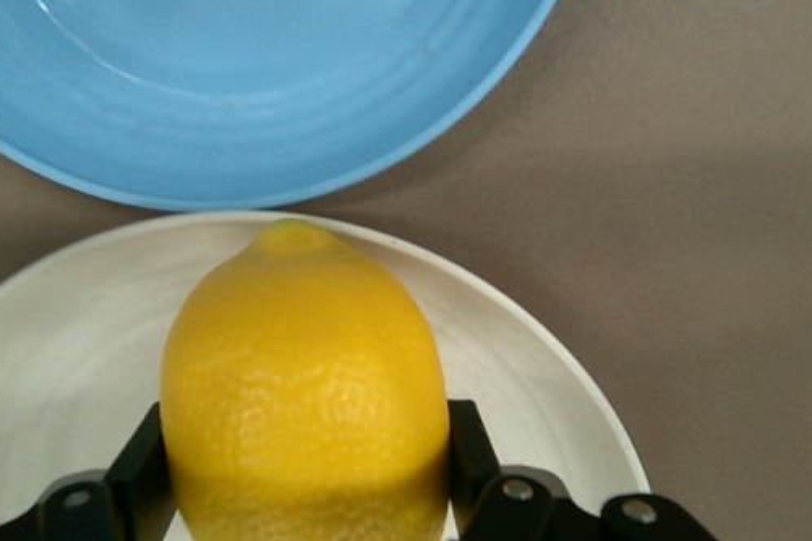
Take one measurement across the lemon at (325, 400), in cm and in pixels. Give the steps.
Physical span ~ 6.1 cm
Opposite edges: (161, 400), (444, 400)
Span in the image = 444 - 161 = 283 px
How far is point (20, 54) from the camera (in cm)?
16.9
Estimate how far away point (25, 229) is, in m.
0.189
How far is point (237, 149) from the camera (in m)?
0.171
